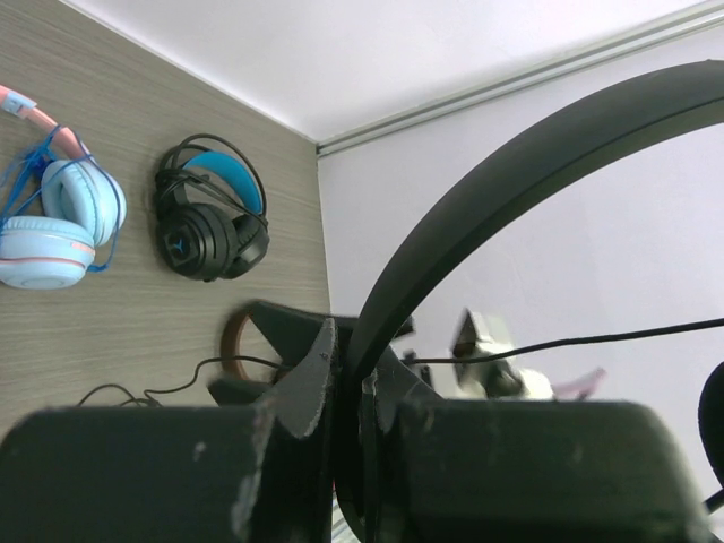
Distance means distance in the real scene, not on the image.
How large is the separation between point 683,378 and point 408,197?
56.3 cm

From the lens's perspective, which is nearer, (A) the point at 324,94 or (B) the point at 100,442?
(B) the point at 100,442

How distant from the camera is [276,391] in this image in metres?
0.088

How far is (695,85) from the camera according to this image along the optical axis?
7.4 centimetres

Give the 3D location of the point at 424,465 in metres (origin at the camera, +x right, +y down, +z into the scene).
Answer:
(0.005, 0.017, 0.038)

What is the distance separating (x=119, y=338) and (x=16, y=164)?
0.210 meters

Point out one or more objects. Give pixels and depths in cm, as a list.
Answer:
- headband [509,170]: 8.3 cm

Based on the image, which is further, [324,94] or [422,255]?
[324,94]

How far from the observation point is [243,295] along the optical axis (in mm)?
705

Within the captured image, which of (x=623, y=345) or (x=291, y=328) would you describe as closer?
(x=291, y=328)

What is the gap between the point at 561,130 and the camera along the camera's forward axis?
81mm

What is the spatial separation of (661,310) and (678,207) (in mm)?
164

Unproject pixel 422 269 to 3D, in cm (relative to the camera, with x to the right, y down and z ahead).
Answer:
(1.2, -0.1, 8.8)

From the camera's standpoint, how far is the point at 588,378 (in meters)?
0.728

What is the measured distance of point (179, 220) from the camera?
54.4cm

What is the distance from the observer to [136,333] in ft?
1.751

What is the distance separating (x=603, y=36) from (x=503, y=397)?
2.412ft

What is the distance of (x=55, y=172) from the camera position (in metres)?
0.433
